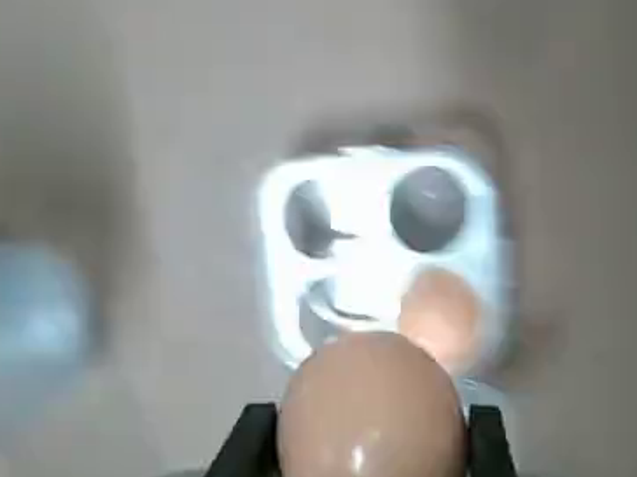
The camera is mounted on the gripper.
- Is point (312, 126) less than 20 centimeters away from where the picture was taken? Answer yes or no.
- no
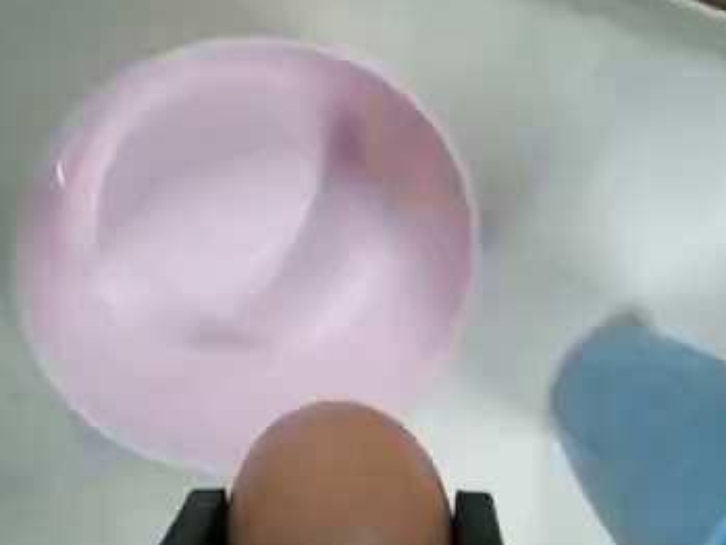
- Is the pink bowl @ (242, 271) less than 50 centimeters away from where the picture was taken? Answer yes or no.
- yes
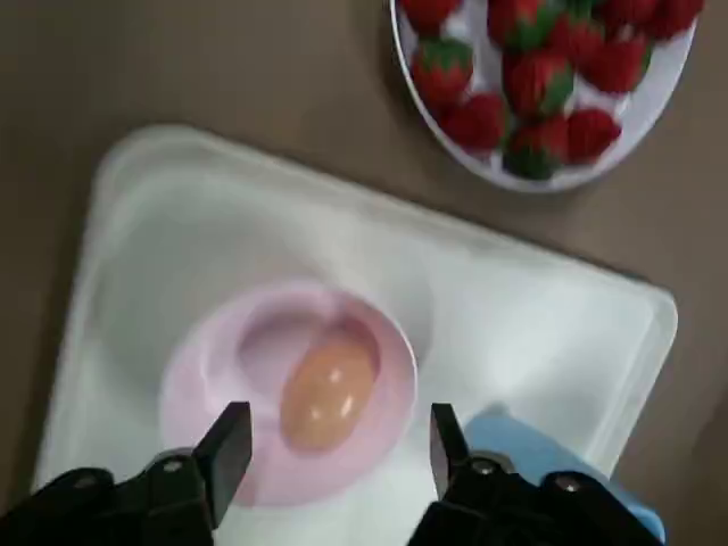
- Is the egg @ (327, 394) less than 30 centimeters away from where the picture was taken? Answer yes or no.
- yes
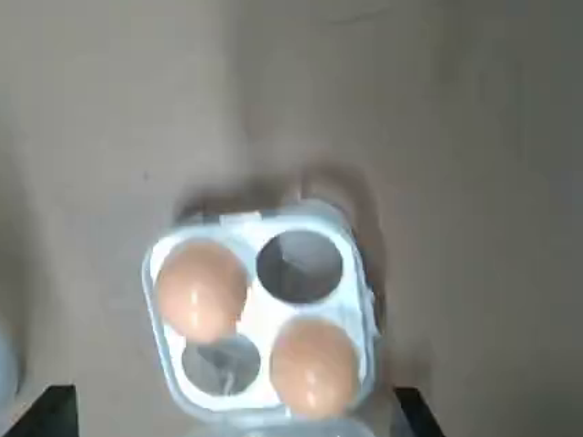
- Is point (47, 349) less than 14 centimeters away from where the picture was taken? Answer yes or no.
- no
